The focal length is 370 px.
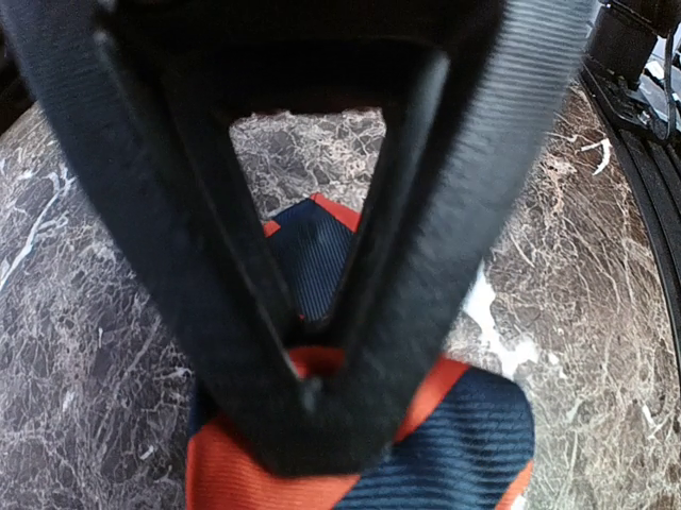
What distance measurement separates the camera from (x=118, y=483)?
0.092 metres

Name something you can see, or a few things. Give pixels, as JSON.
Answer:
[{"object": "fabric", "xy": [458, 436]}]

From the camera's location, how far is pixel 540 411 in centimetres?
10.8

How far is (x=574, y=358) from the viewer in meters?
0.119

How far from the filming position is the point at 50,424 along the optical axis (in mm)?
100

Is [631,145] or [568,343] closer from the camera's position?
[568,343]

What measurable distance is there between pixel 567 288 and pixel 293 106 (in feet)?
0.446

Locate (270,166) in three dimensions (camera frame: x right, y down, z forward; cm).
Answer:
(-2.9, -4.4, 17.1)

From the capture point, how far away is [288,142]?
0.181m

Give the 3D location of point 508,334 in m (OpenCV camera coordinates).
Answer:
(0.067, 0.029, 0.125)

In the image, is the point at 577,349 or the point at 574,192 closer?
the point at 577,349

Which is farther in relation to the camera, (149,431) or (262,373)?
(149,431)

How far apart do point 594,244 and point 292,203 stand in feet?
0.489

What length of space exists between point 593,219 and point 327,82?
168mm

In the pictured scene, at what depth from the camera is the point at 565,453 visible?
99mm

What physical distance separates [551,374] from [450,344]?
43 millimetres

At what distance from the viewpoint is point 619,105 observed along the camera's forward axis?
0.704ft

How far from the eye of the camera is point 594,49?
23.8 centimetres
